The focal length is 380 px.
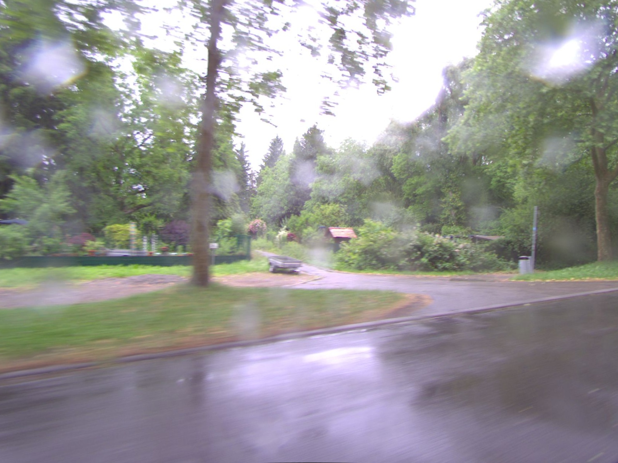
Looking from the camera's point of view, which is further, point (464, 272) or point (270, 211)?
point (270, 211)

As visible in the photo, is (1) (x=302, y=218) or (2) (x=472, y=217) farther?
(2) (x=472, y=217)

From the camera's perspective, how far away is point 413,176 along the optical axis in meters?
49.8

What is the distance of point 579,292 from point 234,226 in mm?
23651

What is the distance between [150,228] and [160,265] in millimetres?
25126

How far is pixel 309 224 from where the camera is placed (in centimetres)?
3426

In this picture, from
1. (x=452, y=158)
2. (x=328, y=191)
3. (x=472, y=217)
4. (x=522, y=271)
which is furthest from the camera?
(x=328, y=191)

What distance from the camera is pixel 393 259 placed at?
2255 centimetres

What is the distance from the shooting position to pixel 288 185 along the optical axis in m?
73.6

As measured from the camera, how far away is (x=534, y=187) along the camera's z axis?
940 inches

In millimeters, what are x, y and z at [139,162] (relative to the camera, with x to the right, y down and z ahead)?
(-14109, -5503, 31848)

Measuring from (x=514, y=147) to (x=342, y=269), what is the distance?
10647mm

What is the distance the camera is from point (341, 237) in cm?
2616

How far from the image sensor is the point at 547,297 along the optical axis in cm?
872

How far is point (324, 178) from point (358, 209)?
309 inches

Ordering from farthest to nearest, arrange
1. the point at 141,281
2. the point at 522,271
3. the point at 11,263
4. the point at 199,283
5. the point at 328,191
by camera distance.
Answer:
the point at 328,191, the point at 11,263, the point at 141,281, the point at 522,271, the point at 199,283

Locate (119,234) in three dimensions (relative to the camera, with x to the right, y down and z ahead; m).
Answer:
(-15.13, 0.21, 30.48)

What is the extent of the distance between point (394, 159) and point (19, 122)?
4408 cm

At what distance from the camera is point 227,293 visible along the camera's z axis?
7342 millimetres

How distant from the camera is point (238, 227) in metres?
29.7

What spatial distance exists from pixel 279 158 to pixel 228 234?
47.7 meters

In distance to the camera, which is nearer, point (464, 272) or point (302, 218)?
point (464, 272)

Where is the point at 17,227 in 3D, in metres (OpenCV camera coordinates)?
(-16.09, -0.22, 21.16)
